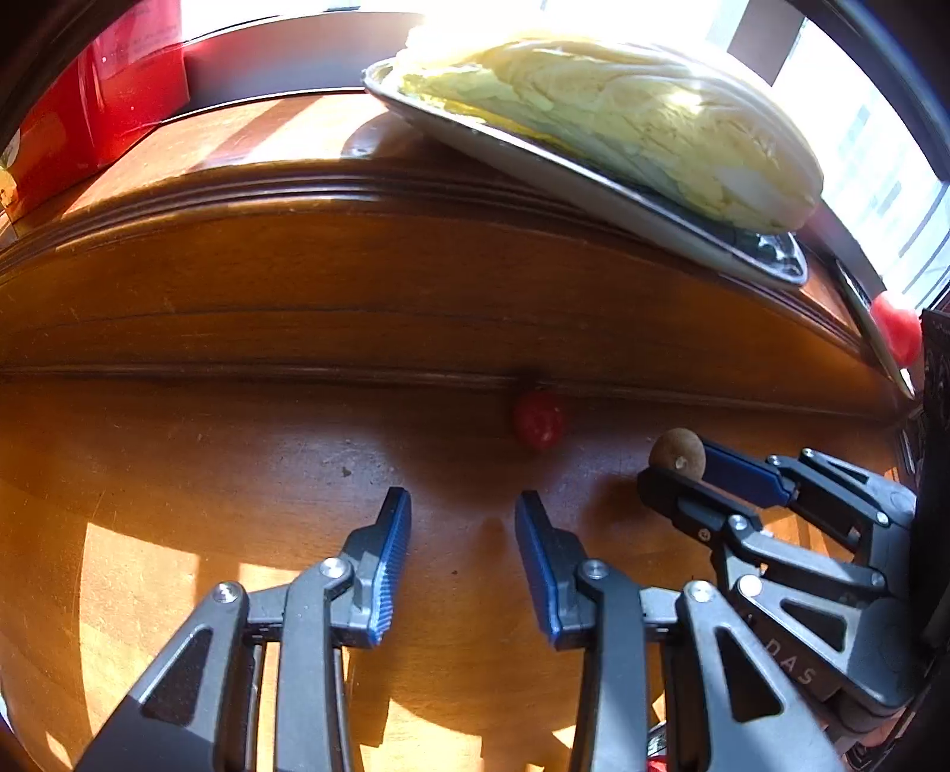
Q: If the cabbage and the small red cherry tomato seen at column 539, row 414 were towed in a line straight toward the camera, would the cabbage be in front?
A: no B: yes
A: B
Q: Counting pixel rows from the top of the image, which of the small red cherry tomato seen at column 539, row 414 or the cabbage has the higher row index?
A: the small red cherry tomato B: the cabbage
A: A
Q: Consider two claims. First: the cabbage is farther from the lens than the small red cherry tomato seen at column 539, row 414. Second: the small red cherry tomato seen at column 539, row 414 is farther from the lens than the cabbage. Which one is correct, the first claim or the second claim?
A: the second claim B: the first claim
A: A
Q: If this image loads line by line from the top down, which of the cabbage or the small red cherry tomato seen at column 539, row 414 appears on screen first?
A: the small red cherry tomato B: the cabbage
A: B
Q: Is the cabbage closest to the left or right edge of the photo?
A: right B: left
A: A
